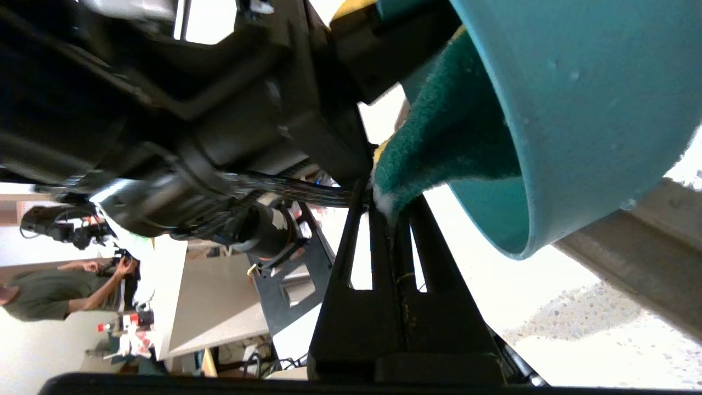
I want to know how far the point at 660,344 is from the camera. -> 23.2 cm
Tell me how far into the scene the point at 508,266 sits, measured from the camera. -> 31.4 cm
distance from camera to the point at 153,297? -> 161.1 cm
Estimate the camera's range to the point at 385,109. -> 44.7 cm
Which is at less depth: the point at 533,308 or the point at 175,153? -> the point at 175,153
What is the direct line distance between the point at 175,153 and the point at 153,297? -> 173.7 cm
